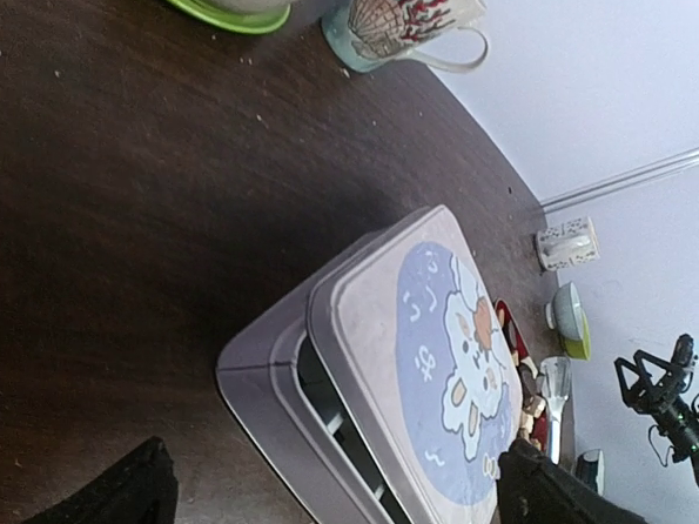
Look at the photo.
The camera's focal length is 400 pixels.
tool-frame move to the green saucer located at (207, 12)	Left by 8.5 centimetres / up by 14.6 centimetres / forward by 19.6 centimetres
